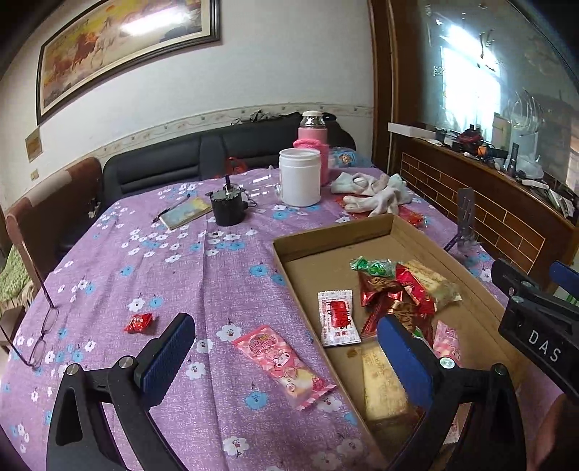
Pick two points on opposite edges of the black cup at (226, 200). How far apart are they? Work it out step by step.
True span ≈ 5.7 cm
Edge pixels: (211, 206), (241, 196)
Apparent span = √((241 - 211)² + (206 - 196)²) = 32 px
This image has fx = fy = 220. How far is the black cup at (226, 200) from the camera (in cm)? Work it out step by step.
Distance from the camera = focal length · true span / apparent span = 220 · 5.7 / 32 = 39.2 cm
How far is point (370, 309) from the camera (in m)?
0.23
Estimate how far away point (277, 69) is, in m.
1.23
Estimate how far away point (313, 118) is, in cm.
44.6
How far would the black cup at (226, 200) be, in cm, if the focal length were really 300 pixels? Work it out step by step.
Distance from the camera = focal length · true span / apparent span = 300 · 5.7 / 32 = 53.4 cm
